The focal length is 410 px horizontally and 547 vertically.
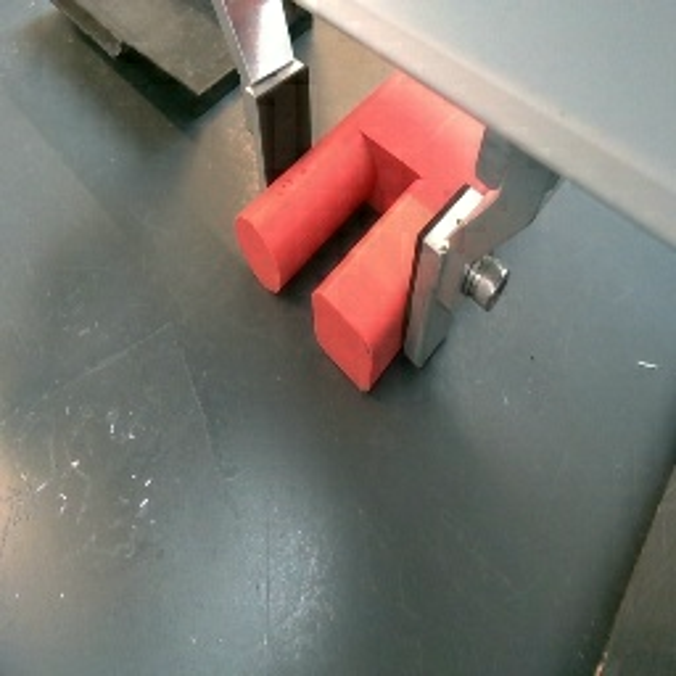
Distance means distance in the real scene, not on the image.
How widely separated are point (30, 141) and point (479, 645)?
23.2cm

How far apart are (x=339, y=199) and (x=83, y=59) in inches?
6.34

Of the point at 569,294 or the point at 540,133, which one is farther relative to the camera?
the point at 569,294

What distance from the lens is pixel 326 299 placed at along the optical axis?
0.413 feet

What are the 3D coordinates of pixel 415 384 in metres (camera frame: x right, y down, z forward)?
(0.028, 0.011, 0.134)

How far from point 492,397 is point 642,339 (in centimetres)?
5.7

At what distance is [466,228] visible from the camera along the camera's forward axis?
102 mm

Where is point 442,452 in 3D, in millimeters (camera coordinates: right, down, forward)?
(34, 26, 125)

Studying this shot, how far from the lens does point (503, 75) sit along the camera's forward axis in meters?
0.07

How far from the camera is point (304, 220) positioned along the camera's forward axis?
146 mm

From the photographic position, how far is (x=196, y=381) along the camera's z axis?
0.446ft

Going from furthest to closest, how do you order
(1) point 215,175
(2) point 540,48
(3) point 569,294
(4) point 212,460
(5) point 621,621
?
1. (1) point 215,175
2. (3) point 569,294
3. (4) point 212,460
4. (5) point 621,621
5. (2) point 540,48

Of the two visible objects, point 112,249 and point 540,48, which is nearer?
point 540,48

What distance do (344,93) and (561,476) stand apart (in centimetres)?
15.3

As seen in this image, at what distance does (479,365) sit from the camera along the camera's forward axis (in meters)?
0.14

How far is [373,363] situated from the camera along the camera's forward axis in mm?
126

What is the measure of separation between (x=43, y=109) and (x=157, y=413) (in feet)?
0.48

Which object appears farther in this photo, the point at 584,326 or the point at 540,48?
the point at 584,326

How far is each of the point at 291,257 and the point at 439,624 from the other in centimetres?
9.6

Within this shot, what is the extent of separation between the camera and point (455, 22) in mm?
70

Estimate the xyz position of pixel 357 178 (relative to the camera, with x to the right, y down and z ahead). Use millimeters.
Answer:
(10, -46, 157)

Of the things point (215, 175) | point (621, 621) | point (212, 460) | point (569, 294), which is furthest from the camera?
point (215, 175)

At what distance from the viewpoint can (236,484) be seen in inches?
4.81
